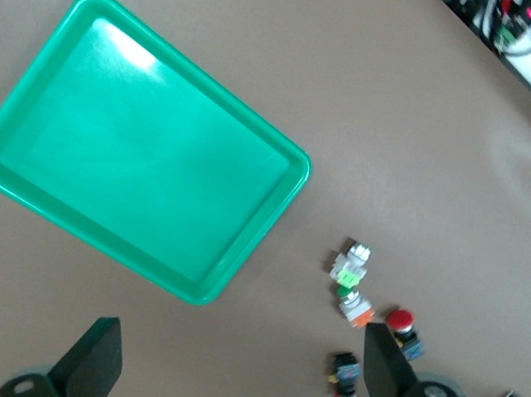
### What would you say the width of the green tray at pixel 138,142 is?
1) 24 centimetres
2) 48 centimetres
3) 34 centimetres
4) 17 centimetres
3

### how far is it the green button at pixel 349,268 to the green tray at pixel 138,142
1) 20 centimetres
2) 12 centimetres
3) 34 centimetres
4) 7 centimetres
3

### What depth would a depth sensor at the camera report for the green tray at pixel 138,142?
1) 51 centimetres
2) 111 centimetres
1

